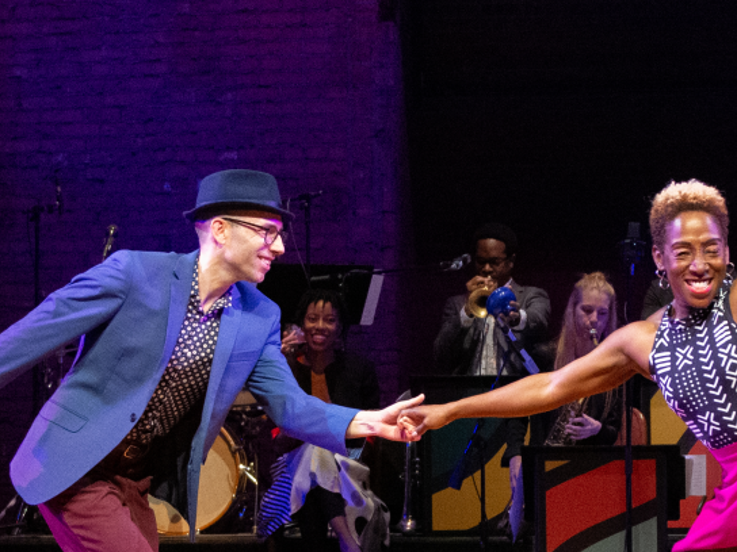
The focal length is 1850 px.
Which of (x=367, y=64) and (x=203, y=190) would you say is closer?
(x=203, y=190)

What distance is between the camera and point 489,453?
8111 mm

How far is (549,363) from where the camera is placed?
8768mm

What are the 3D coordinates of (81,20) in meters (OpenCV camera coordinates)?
(-1.63, -1.45, 10.79)

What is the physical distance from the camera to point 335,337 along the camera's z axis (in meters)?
8.55

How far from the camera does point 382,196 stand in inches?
412

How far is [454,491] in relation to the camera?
844cm

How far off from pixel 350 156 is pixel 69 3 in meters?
1.85

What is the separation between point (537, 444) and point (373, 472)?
0.85m

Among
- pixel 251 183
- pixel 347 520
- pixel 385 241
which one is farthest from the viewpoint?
pixel 385 241

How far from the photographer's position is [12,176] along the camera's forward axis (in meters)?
10.7

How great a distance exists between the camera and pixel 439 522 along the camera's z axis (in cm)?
841

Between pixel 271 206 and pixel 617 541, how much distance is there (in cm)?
283

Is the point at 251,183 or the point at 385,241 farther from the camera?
the point at 385,241

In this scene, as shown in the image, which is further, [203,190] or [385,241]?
[385,241]

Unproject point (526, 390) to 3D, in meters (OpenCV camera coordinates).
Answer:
(0.43, 0.31, 5.04)

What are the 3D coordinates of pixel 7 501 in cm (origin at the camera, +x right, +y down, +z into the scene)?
(-200, 125, 1036)

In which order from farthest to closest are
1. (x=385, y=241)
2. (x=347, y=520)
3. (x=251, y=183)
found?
(x=385, y=241) > (x=347, y=520) > (x=251, y=183)

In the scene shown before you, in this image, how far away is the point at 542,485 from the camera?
7467 mm

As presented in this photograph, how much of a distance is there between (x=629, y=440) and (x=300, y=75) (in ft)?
13.4

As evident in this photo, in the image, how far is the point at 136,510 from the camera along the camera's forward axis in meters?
5.28

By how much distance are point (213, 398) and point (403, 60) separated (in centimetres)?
574

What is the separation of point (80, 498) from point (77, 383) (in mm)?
317
